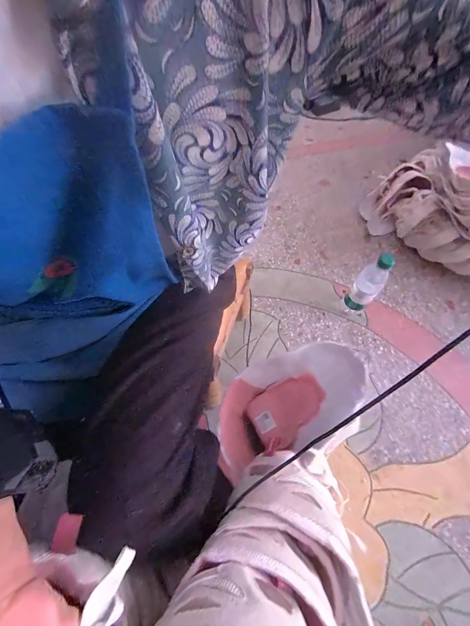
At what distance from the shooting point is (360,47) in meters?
0.174

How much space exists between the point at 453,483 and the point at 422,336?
1.132ft

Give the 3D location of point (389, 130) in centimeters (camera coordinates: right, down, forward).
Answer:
(60.3, -71.3, 103.8)

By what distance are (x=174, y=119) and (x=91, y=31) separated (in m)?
0.055

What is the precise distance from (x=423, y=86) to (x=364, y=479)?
681mm

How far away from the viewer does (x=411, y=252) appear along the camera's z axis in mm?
841

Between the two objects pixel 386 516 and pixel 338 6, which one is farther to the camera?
pixel 386 516

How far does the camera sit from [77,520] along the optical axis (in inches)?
8.37

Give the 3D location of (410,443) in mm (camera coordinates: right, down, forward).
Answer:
(408, 303, 617)

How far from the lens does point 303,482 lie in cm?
28.8

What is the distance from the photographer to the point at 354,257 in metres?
0.847

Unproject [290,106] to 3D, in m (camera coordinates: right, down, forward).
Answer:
(0.041, -0.154, 0.198)

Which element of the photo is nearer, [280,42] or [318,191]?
[280,42]

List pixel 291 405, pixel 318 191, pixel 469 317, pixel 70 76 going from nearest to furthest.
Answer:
pixel 70 76 → pixel 291 405 → pixel 469 317 → pixel 318 191

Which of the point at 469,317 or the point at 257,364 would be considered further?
the point at 469,317

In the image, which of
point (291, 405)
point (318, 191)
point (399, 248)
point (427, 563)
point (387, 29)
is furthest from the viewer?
point (318, 191)

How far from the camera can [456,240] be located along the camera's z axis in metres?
0.688

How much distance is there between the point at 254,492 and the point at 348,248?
79.0cm

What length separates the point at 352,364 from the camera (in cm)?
34.2

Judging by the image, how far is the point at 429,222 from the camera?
2.426 feet

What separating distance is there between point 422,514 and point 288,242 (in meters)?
0.767

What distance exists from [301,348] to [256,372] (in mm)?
83

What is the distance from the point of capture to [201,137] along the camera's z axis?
18.8 centimetres
